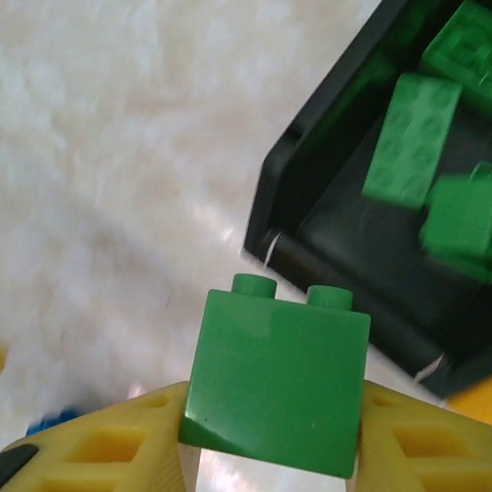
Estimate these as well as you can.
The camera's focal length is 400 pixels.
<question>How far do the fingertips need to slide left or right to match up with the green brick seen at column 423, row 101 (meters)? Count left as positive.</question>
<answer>-0.081</answer>
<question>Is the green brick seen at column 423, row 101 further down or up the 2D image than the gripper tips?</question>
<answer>up</answer>
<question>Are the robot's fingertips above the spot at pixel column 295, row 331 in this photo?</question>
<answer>no</answer>
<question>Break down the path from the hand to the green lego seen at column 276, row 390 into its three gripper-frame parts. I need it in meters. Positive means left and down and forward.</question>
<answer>[-0.001, -0.015, -0.011]</answer>
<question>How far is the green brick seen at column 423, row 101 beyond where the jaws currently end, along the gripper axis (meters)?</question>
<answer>0.148</answer>
